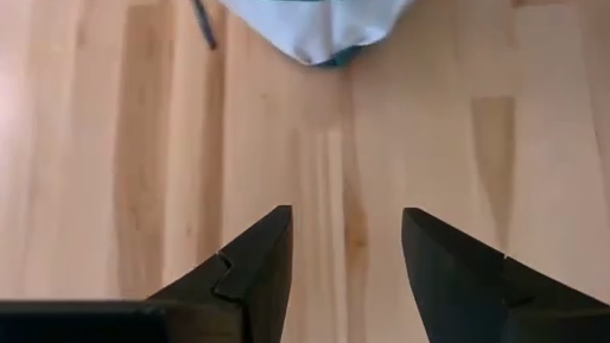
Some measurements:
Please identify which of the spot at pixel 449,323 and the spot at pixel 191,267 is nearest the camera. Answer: The spot at pixel 449,323.
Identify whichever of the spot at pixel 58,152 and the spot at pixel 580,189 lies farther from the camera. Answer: The spot at pixel 58,152.
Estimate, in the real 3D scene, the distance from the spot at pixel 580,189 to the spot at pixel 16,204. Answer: Roughly 42.4 centimeters.
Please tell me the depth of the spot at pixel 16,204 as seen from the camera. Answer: Roughly 31.1 centimeters.
